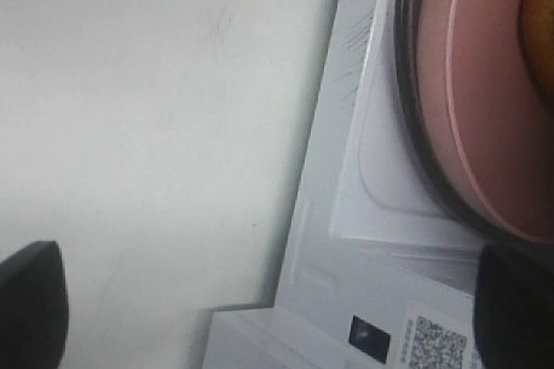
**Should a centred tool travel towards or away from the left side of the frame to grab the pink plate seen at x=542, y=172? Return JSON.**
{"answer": "away from"}

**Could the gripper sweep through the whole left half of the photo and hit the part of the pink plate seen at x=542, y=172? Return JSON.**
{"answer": "no"}

